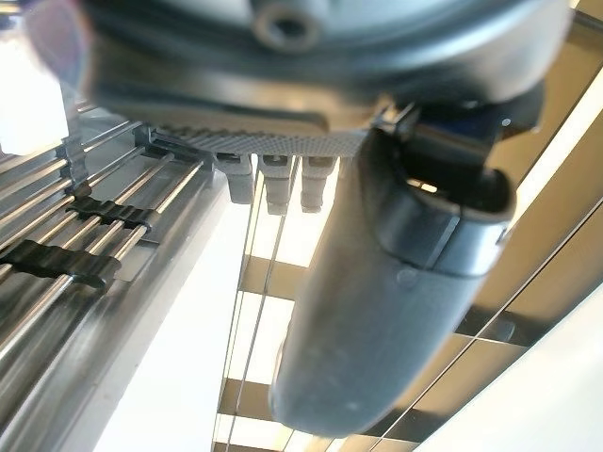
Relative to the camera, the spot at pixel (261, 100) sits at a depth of 5.2 cm.
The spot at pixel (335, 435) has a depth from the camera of 6.5 cm.
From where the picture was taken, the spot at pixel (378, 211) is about 4.7 cm away.
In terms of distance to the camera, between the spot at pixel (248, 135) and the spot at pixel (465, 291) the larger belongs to the spot at pixel (248, 135).
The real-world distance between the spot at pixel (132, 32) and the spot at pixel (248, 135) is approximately 3.8 cm.
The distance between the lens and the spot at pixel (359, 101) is 5.1 cm.
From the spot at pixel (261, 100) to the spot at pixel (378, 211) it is 2.9 cm.
